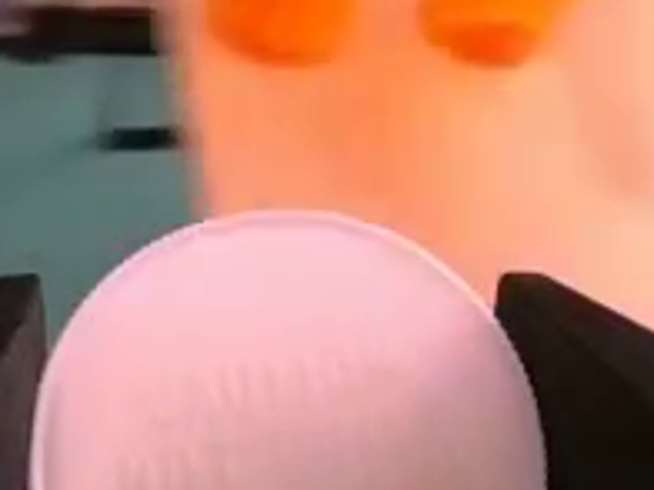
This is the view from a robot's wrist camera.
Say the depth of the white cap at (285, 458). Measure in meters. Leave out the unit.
0.095

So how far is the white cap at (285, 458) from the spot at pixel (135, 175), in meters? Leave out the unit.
0.367

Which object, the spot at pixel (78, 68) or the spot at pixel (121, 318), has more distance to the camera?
spot at pixel (78, 68)

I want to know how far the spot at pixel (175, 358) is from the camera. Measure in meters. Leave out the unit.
0.096

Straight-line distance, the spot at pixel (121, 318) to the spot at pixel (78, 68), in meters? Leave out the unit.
0.393

